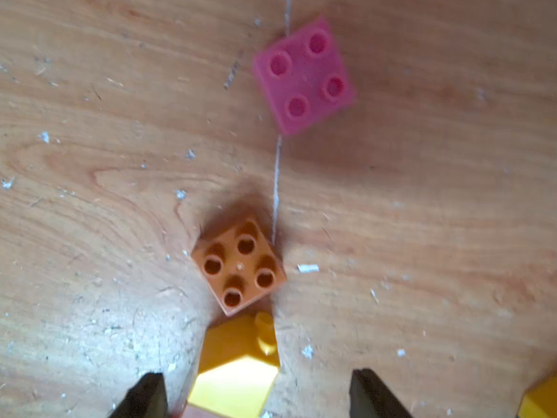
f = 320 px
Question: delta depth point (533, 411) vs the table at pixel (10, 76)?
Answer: 4.9 cm farther.

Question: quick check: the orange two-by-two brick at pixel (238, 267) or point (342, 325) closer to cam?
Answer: The orange two-by-two brick at pixel (238, 267), it seems.

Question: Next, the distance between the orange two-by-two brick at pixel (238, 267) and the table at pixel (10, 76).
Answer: Around 12.7 cm, point to point.

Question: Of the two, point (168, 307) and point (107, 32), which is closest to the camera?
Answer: Point (107, 32) is nearer.

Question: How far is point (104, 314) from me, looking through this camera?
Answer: That's 15.7 cm.

